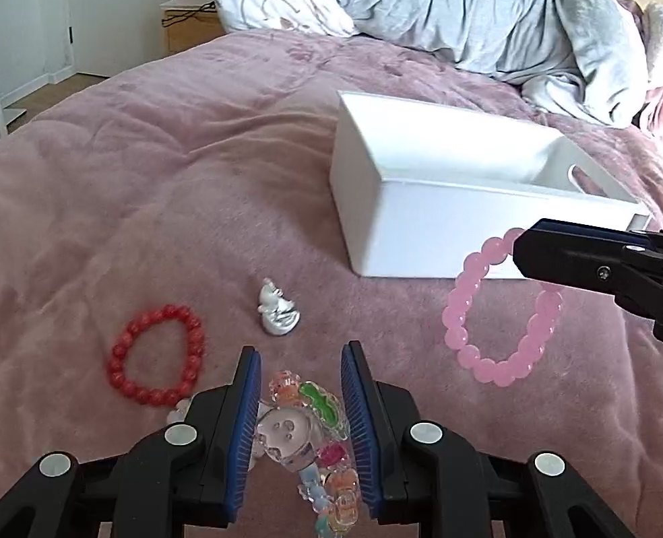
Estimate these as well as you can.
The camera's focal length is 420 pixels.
how far is the spot at (341, 326) from the spot at (590, 174) in real life
Answer: Roughly 339 mm.
The spot at (341, 326) — depth?
Answer: Roughly 291 mm.
So how far away from us is the spot at (8, 445) in this picture?
Answer: Roughly 169 mm.
Determine whether the spot at (609, 118) or the spot at (342, 102) is closer to the camera.
Answer: The spot at (342, 102).
